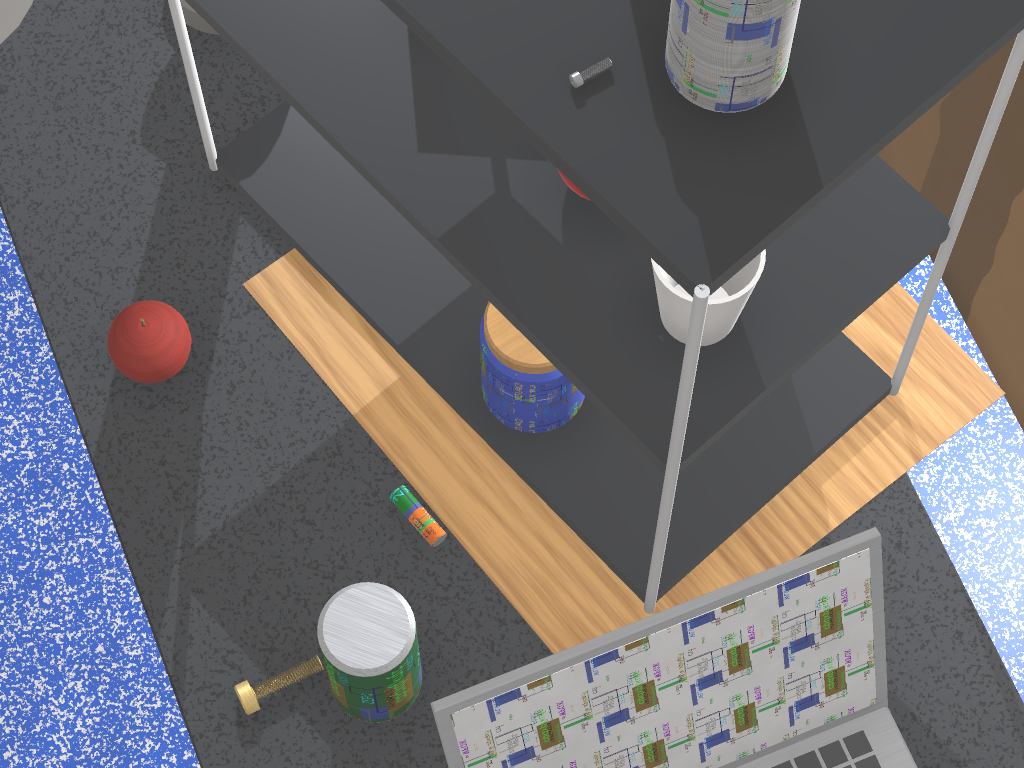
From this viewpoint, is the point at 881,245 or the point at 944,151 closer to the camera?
the point at 881,245

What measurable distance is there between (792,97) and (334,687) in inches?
22.84

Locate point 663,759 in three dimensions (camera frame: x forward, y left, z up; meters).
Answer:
(1.584, -0.103, -0.256)

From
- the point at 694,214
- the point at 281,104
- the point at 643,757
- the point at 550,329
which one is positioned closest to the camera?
the point at 694,214

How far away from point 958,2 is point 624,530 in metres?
0.548

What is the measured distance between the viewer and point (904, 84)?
1.251 m

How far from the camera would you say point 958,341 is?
8.003 ft

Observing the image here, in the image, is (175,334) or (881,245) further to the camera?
(175,334)

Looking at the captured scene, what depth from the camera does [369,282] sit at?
177.0 cm

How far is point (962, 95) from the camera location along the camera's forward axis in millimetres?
2233

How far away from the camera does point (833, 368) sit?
174.1 centimetres

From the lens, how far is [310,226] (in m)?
1.790

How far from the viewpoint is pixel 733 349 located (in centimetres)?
146.8

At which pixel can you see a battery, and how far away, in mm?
(418,516), 1697 mm

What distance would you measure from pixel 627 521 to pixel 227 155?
433 millimetres

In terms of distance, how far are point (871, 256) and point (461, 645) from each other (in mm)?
420

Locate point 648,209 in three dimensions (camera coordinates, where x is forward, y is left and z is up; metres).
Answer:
(1.221, -0.072, 0.092)

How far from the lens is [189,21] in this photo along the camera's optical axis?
1.872m
